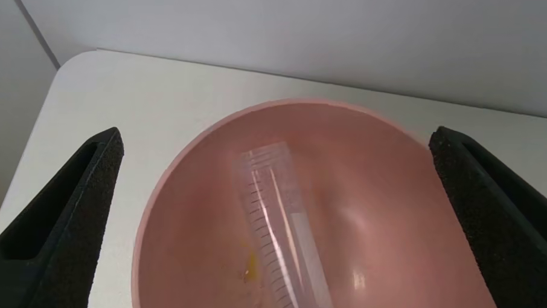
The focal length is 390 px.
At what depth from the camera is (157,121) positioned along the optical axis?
25.4 cm

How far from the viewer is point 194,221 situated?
0.194 m

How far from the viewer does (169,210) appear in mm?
170

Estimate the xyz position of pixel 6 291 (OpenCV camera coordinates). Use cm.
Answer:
(-4.5, 2.3, 6.2)

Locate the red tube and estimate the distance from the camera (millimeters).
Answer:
(284, 251), 219 millimeters

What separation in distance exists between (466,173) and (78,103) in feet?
0.778

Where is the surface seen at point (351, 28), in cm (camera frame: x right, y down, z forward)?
(4.6, -7.4, 23.1)

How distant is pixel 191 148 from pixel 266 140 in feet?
0.146

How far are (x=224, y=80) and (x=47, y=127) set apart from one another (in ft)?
0.399

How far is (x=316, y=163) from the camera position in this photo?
0.707 ft

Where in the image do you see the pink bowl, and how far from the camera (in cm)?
(179,178), 17.0 cm

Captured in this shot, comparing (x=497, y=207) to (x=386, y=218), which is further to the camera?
(x=386, y=218)

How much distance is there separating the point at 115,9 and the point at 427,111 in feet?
0.721

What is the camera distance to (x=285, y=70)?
275mm

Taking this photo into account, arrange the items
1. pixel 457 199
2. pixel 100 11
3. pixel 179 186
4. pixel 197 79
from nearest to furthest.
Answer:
pixel 457 199 → pixel 179 186 → pixel 100 11 → pixel 197 79

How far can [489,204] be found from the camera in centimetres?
9.4

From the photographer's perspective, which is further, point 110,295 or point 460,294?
point 110,295

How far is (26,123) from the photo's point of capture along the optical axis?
396mm

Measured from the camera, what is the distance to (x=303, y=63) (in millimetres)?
265
